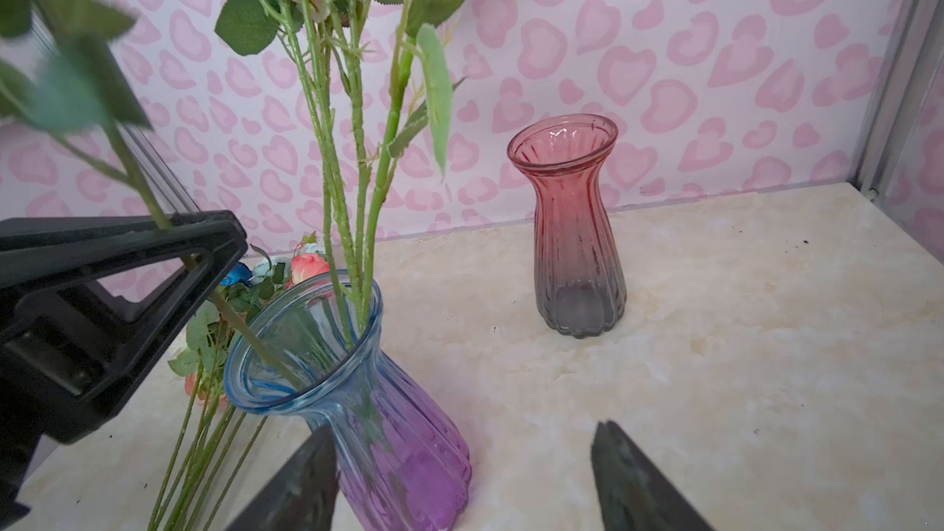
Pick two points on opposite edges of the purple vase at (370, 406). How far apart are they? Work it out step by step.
Physical size ≈ 22.4 cm
Opposite edges: (267, 307), (467, 501)
Size in pixels = √((467 − 267)² + (501 − 307)²) = 279 px
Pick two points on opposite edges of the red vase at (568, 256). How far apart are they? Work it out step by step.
Physical size ≈ 22.7 cm
Opposite edges: (561, 115), (572, 335)
Size in pixels = √((572 − 561)² + (335 − 115)²) = 220 px
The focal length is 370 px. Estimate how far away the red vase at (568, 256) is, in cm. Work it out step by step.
Depth = focal length × physical size / size in pixels = 370 × 22.7 / 220 = 38.2 cm
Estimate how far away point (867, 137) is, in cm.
47.8
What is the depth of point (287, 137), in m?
0.674
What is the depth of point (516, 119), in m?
0.573
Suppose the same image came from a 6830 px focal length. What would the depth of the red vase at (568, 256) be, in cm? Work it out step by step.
Depth = focal length × physical size / size in pixels = 6830 × 22.7 / 220 = 704.7 cm
